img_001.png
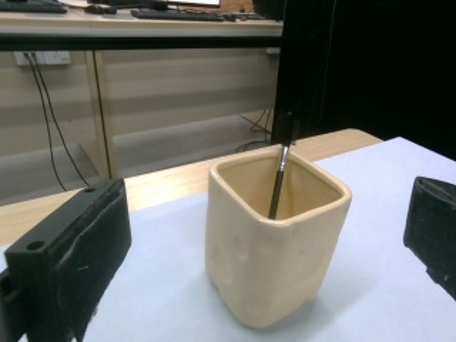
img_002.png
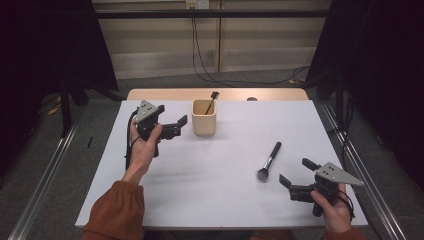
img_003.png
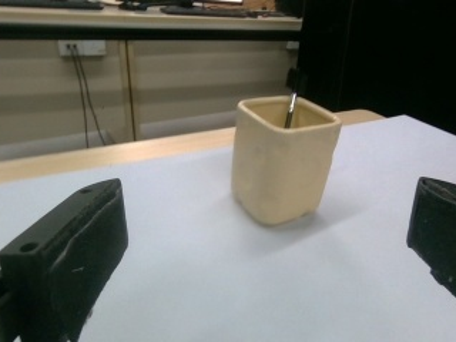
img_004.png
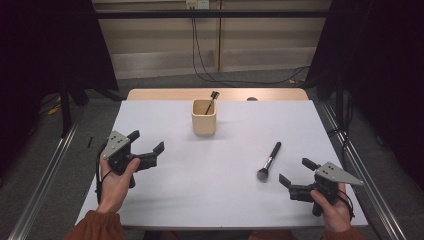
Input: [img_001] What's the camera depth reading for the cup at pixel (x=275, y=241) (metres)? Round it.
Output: 0.18
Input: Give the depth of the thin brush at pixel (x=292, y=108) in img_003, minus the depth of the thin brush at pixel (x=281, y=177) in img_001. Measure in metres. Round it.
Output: 0.08
